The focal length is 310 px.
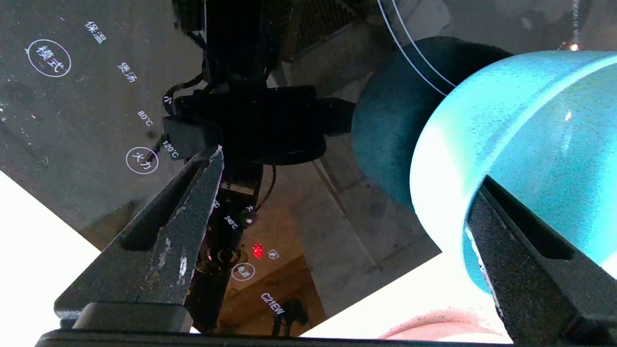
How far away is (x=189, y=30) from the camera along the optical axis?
0.11 meters

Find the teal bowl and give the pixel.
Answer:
[520,159]

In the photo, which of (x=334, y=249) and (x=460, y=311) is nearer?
(x=334, y=249)

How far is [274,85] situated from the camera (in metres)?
0.13

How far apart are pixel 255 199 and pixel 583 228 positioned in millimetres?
163

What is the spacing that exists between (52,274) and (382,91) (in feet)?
0.58

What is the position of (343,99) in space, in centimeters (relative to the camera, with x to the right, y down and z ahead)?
(1.7, -3.6, 14.5)

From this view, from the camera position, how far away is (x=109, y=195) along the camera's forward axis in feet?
0.43

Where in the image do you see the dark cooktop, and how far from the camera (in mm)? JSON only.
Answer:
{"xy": [97, 97], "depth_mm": 114}

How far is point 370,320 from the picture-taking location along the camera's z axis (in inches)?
8.34

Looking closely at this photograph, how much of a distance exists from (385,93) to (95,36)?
0.395 feet

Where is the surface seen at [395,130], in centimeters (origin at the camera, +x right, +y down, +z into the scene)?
(4.4, -2.3, 15.8)

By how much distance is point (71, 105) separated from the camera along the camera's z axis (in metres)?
0.11

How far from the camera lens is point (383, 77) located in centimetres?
14.6

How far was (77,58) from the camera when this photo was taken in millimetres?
114

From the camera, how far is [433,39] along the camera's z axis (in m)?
0.14

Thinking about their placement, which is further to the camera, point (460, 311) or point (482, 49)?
point (460, 311)

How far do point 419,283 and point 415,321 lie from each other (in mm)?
35

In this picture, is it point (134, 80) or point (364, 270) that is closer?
point (134, 80)
